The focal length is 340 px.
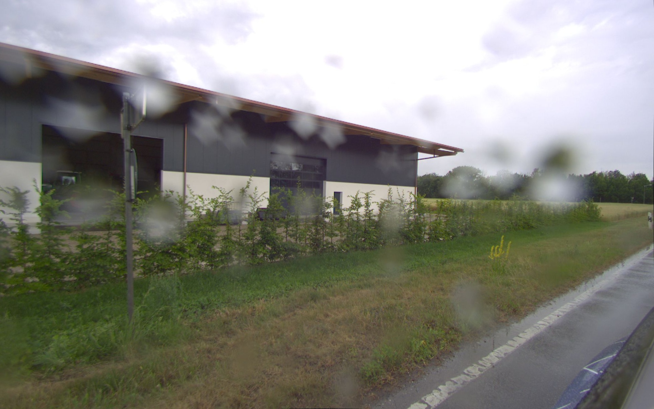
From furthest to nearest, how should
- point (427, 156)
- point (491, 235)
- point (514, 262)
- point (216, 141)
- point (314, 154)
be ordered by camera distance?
point (427, 156) → point (314, 154) → point (216, 141) → point (491, 235) → point (514, 262)

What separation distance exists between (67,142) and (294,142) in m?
26.0

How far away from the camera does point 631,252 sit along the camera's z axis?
32.0ft

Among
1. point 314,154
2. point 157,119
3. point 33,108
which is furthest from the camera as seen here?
point 314,154

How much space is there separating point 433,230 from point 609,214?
30.1 m

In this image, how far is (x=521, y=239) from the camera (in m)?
15.0

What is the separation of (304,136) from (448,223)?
1797 centimetres

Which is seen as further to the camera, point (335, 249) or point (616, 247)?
point (616, 247)

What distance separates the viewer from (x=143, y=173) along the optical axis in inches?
1606

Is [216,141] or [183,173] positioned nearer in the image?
[183,173]

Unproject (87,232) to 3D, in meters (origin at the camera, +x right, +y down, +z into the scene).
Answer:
(-4.07, 0.54, 5.85)

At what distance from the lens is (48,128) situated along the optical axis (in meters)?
34.9

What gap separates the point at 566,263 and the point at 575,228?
714 inches

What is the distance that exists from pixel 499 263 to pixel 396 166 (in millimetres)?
29941

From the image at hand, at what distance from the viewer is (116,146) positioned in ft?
128

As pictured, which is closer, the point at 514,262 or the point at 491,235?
the point at 514,262

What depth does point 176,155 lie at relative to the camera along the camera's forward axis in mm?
22244

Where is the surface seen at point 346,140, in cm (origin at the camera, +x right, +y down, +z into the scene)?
(226, -550, 3227)

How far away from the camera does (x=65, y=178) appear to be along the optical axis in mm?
25157

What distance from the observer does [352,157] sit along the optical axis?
108ft

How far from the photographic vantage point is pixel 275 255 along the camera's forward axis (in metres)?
8.21

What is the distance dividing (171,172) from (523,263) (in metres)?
20.7

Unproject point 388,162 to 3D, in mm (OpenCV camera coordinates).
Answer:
(7144, -4000, 36533)
